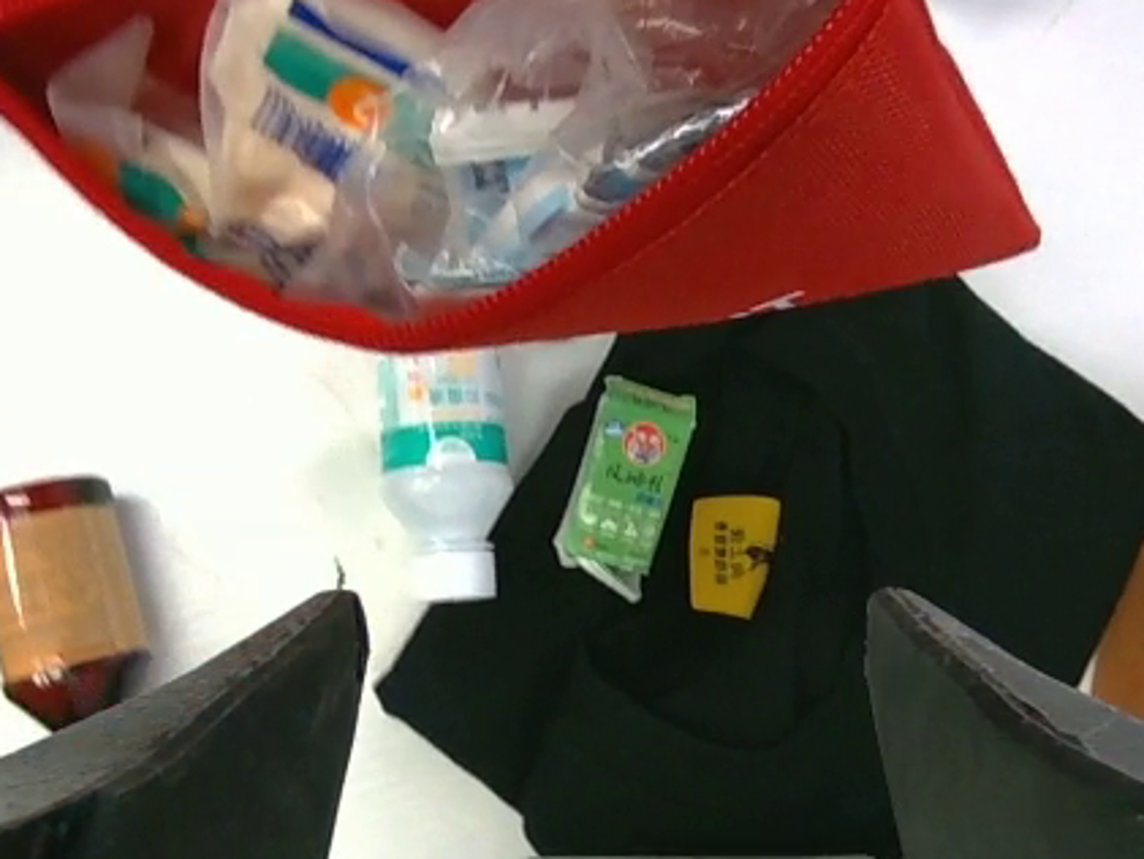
(1) Please tell me how long the green packet near x=642, y=430 is. [mm]
Solution: About 70 mm.
(2) Ignore everything else; how wide is the green packet near x=642, y=430? [mm]
Solution: About 34 mm.
(3) Tell me: the bag near x=860, y=175 or the small white bottle near x=444, y=403, which is nearer the camera?
Solution: The bag.
